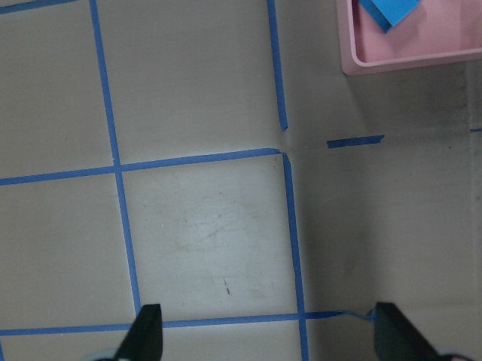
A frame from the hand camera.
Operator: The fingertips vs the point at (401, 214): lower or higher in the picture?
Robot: lower
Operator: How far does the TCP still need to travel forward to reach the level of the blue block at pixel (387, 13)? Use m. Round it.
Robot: 0.28 metres
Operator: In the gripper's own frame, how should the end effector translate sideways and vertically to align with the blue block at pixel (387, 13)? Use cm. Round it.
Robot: right: 15 centimetres and up: 23 centimetres
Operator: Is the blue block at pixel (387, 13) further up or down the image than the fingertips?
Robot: up
